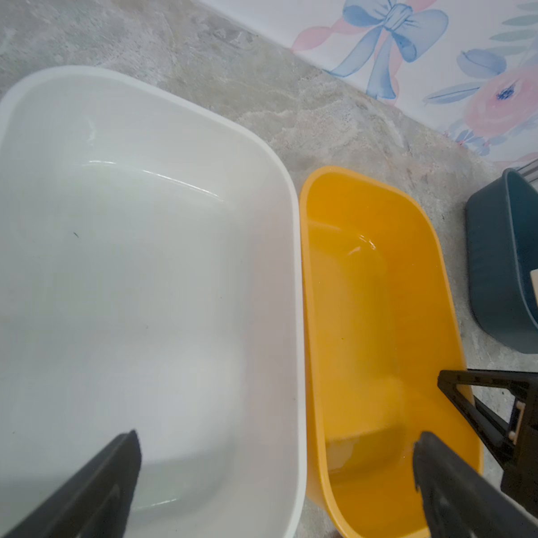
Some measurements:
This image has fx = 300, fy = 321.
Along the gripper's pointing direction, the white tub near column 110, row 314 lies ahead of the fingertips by 10.0 cm.
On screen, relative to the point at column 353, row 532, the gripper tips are higher.
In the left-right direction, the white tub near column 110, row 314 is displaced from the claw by 10.3 cm to the left.
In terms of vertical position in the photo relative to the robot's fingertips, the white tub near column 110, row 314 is further up.
